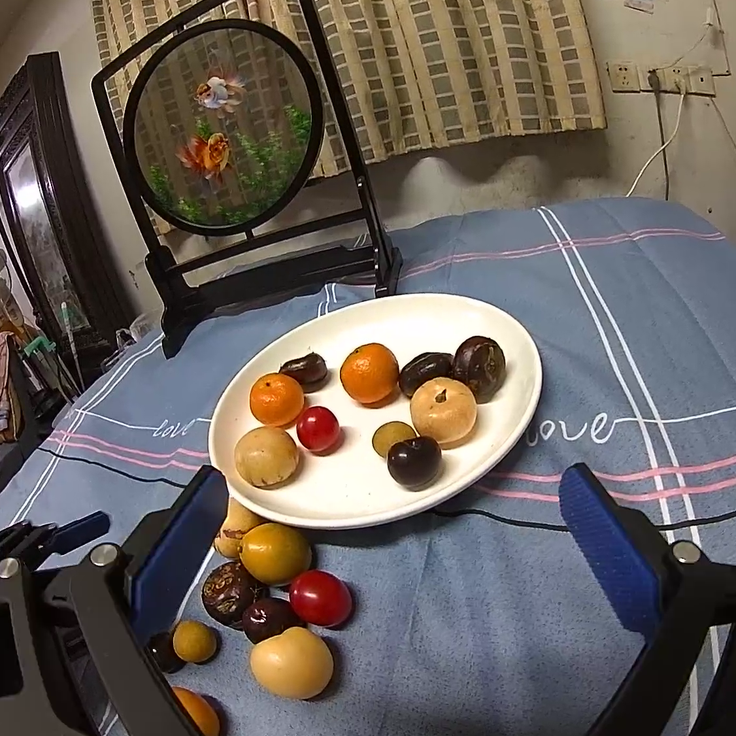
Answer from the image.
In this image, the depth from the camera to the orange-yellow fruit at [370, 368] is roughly 29.2cm.
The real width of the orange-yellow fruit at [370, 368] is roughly 4.5cm.
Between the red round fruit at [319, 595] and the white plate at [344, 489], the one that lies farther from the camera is the white plate.
